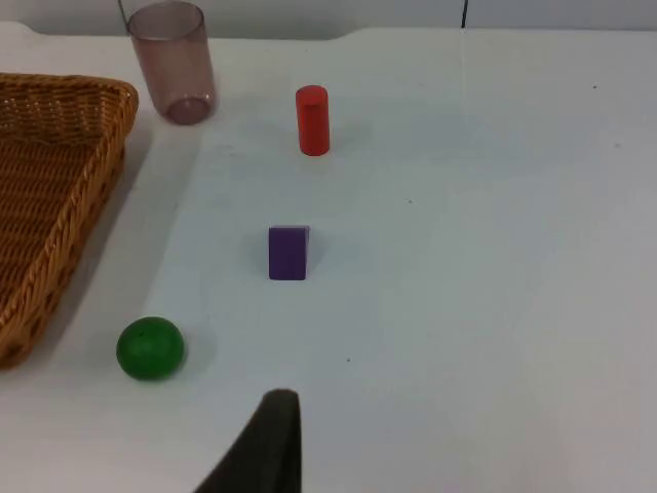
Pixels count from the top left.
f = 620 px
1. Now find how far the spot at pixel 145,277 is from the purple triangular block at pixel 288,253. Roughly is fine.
118 mm
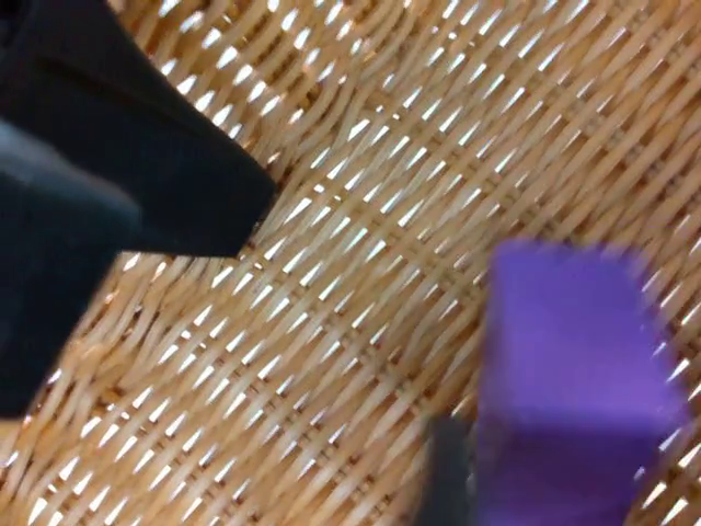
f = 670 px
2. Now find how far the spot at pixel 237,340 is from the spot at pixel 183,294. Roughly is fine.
18 mm
